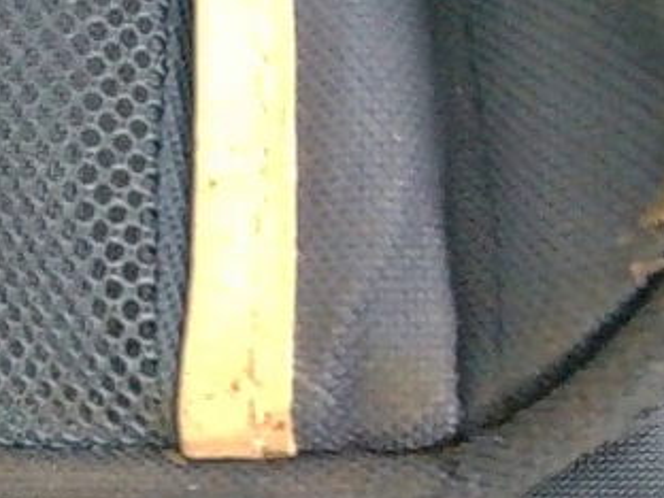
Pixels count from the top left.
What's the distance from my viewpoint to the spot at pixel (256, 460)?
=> 6.7 centimetres.
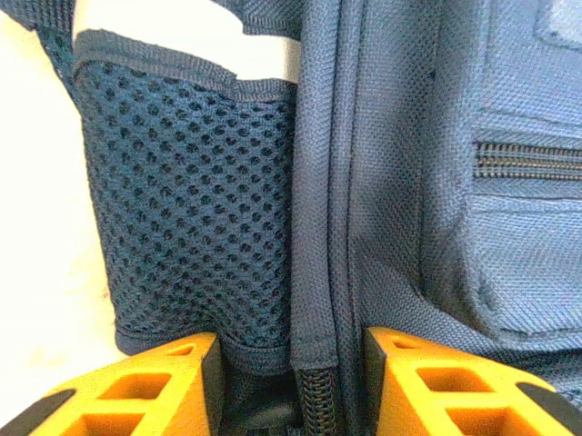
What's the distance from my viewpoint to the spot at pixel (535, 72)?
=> 7.9 centimetres.
